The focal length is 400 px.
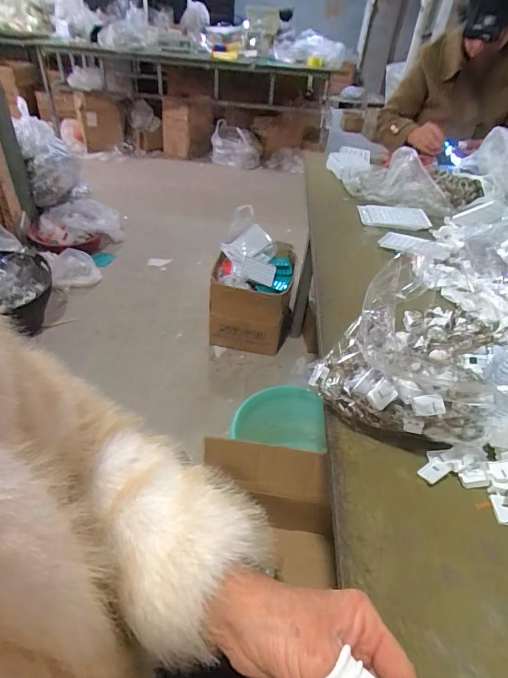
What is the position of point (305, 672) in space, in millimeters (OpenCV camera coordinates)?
(29, 185, 222)

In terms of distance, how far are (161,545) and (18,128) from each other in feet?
7.730

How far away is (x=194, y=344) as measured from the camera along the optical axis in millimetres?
1590

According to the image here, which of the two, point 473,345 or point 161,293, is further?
point 161,293

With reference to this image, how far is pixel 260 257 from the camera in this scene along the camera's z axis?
1.559 m

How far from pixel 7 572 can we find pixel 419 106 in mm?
1740

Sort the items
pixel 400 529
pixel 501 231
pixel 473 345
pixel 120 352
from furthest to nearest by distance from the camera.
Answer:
pixel 120 352
pixel 501 231
pixel 473 345
pixel 400 529

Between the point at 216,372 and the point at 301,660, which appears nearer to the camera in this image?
the point at 301,660

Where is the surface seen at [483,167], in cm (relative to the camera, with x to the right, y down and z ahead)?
(55.1, -41.1, 95.6)

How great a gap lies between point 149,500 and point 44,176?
219.4cm

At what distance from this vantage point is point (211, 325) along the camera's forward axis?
61.02 inches

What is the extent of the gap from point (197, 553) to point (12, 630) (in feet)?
0.357

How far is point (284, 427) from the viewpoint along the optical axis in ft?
4.377

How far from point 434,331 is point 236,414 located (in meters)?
1.001

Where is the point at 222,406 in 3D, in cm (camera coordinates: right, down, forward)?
(-11.2, 23.6, 140.1)

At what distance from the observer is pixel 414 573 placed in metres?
0.323

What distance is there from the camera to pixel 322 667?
22.2 centimetres

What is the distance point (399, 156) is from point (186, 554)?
3.393 feet

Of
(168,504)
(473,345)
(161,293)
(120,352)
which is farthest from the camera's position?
(161,293)

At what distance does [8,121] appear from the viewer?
172.9 cm

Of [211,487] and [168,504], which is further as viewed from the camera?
[211,487]

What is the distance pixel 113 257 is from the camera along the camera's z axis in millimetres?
2056

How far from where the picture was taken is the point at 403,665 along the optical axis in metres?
0.240
